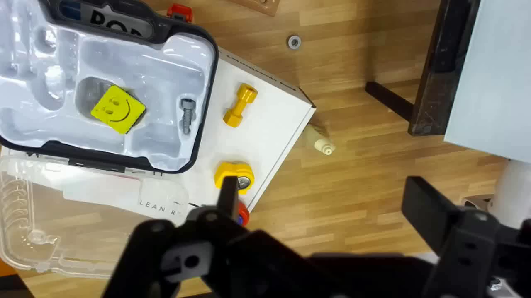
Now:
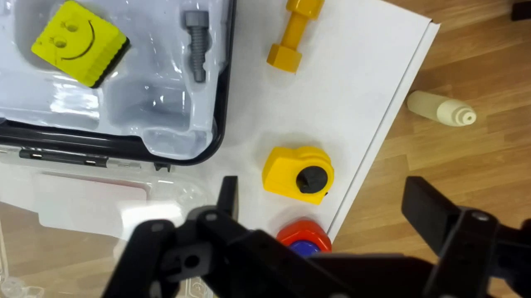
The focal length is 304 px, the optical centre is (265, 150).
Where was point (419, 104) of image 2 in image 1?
[308, 135]
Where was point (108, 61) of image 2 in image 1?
[135, 120]
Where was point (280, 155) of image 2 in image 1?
[226, 169]
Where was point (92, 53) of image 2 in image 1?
[128, 119]
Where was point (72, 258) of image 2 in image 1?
[79, 217]
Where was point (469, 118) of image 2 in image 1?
[329, 150]
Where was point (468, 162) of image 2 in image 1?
[335, 165]
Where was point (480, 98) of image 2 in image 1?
[345, 130]
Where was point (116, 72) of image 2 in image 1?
[138, 125]
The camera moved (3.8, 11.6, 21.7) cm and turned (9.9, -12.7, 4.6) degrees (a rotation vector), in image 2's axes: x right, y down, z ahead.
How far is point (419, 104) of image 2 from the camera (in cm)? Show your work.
In image 1: (308, 135)
Lens distortion: small
Corrected for the turn = (308, 135) rotated by (-9.9, 12.7, -4.6) degrees = (381, 182)
Parallax in y = 182 − 104 = 78 px
Pixels from centre = 182 − 150 = 32 px
Depth = (focal length × move down − pixels from centre × move ahead) / parallax = (304 × 11.6 − 32 × 21.7) / 78 = (3526.4 − 694.4) / 78 = 2832 / 78 = 36.3 cm
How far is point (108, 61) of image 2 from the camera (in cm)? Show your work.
In image 1: (135, 120)
Lens distortion: small
Corrected for the turn = (135, 120) rotated by (-9.9, 12.7, -4.6) degrees = (209, 180)
Parallax in y = 180 − 61 = 119 px
Pixels from centre = 180 − 150 = 30 px
Depth = (focal length × move down − pixels from centre × move ahead) / parallax = (304 × 11.6 − 30 × 21.7) / 119 = (3526.4 − 651) / 119 = 2875.4 / 119 = 24.2 cm
